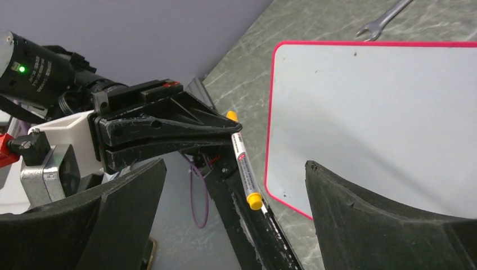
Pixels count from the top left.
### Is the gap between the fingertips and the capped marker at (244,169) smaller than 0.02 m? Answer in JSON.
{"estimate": false}

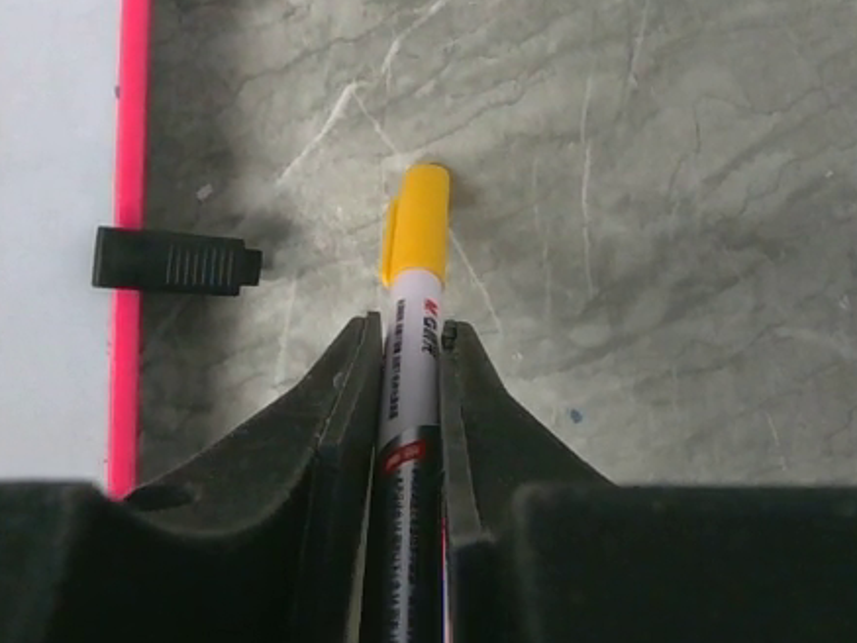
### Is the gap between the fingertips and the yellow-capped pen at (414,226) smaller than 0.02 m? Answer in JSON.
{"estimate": false}

